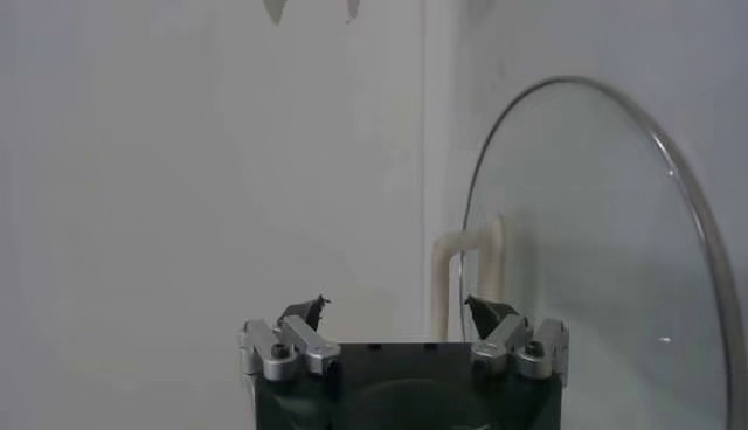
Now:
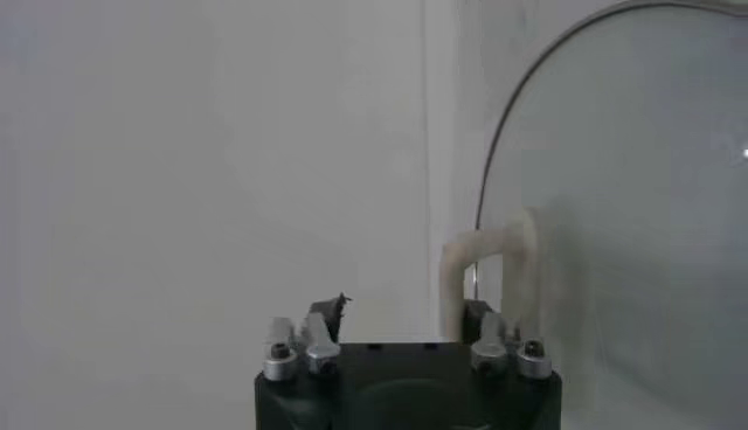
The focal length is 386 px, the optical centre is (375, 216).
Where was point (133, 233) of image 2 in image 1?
[158, 230]
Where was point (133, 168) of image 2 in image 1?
[161, 172]
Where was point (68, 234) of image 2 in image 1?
[100, 229]
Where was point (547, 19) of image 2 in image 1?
[520, 73]
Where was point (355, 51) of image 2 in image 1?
[363, 76]
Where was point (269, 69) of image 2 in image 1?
[286, 89]
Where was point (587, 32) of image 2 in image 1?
[546, 88]
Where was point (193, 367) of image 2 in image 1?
[206, 353]
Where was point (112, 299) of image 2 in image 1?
[137, 289]
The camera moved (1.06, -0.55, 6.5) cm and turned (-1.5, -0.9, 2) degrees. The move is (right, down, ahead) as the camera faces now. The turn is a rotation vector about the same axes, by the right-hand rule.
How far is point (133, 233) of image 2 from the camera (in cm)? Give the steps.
Same point in image 1: (158, 230)
Lens distortion: small
Without the rotation = (158, 230) rotated by (1.5, 0.9, -2) degrees = (167, 227)
Parallax in x = 167 - 133 = 34 px
Pixels from centre = 167 - 375 = -208 px
Depth = (focal length * move right - pixels from centre * move ahead) / parallax = (386 * 1.06 - (-208) * 6.5) / 34 = (409.16 - (-1352)) / 34 = 1761.16 / 34 = 51.8 cm
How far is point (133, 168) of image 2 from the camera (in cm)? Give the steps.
Same point in image 1: (161, 172)
Lens distortion: small
Without the rotation = (161, 172) rotated by (1.5, 0.9, -2) degrees = (167, 170)
Parallax in x = 167 - 133 = 34 px
Pixels from centre = 167 - 375 = -208 px
Depth = (focal length * move right - pixels from centre * move ahead) / parallax = (386 * 1.06 - (-208) * 6.5) / 34 = (409.16 - (-1352)) / 34 = 1761.16 / 34 = 51.8 cm
